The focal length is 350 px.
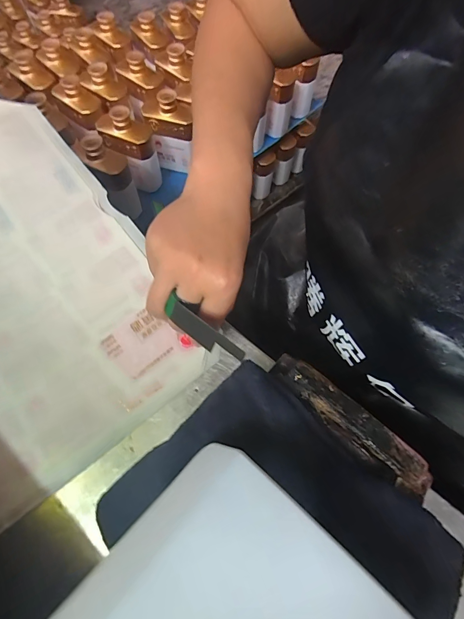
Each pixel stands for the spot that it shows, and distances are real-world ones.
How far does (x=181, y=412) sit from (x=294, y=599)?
0.182 metres

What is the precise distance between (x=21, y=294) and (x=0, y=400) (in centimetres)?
9.6

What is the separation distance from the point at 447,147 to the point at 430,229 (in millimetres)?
40

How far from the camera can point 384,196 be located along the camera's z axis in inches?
7.70

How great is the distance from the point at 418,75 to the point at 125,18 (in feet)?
6.035

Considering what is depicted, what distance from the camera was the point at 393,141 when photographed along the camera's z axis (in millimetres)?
189

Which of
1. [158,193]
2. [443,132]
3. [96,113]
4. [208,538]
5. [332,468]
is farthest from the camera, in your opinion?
[158,193]

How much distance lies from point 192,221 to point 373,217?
12.2cm

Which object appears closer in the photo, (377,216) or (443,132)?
(443,132)

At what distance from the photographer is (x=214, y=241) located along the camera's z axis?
246mm

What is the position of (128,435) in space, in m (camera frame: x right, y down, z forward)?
(-0.085, 0.102, 0.290)

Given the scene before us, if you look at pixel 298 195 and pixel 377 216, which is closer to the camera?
pixel 377 216

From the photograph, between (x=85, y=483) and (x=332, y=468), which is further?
(x=85, y=483)

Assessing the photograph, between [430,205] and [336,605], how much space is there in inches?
6.88

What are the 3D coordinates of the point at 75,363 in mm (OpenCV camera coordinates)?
(-137, 47, 307)

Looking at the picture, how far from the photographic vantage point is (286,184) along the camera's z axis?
104.2 centimetres

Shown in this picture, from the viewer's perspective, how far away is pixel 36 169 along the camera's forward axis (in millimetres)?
376

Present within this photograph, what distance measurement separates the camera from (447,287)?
175mm

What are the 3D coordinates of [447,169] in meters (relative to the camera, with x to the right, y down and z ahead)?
(0.106, -0.068, 0.170)

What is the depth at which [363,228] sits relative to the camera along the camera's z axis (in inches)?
8.35

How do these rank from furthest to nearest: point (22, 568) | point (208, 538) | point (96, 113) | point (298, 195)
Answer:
point (298, 195)
point (96, 113)
point (22, 568)
point (208, 538)

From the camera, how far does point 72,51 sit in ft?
2.504

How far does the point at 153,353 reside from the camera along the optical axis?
309 millimetres
